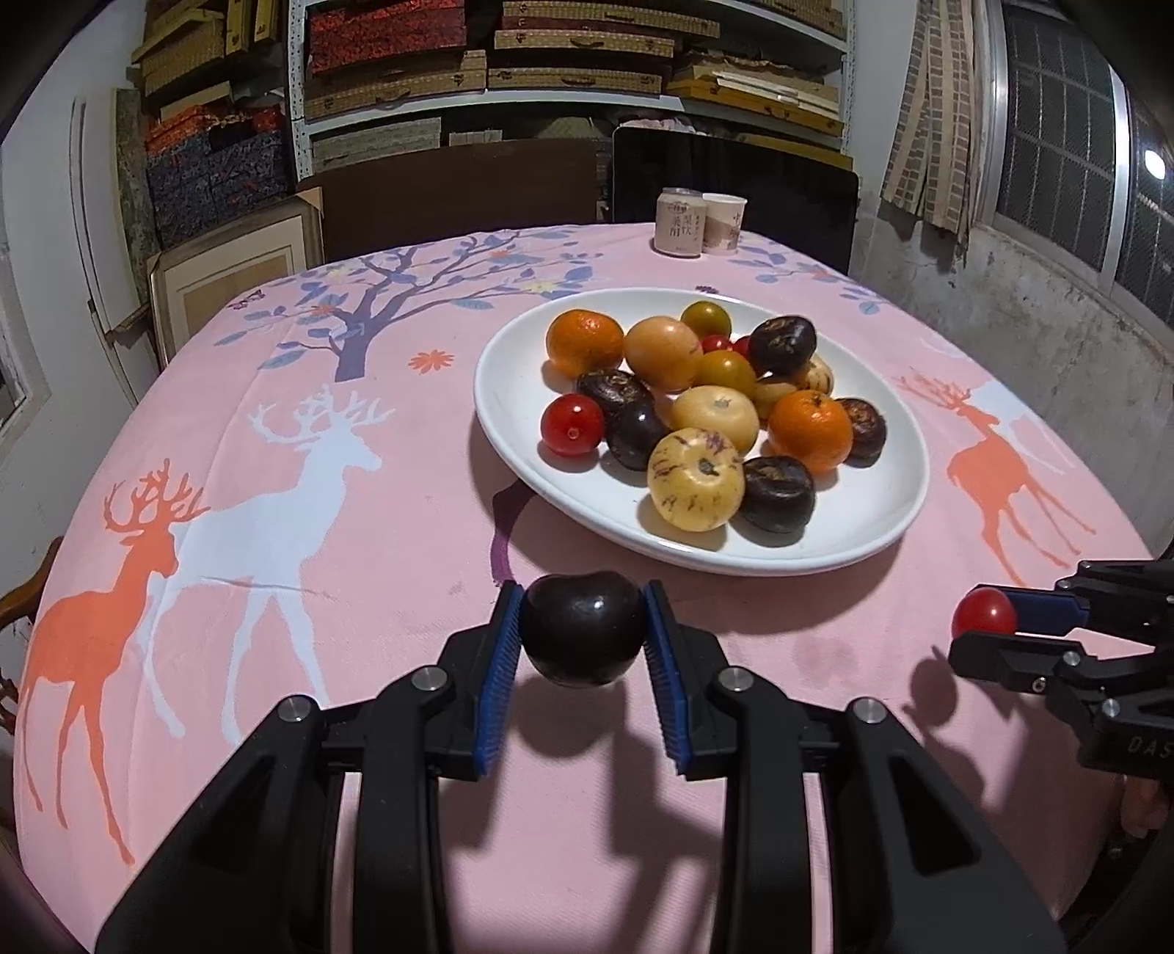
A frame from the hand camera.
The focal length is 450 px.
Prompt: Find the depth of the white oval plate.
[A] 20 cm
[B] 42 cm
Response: A

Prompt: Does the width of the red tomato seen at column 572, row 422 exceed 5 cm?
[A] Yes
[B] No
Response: B

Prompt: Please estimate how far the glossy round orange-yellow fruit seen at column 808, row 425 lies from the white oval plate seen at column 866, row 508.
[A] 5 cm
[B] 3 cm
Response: A

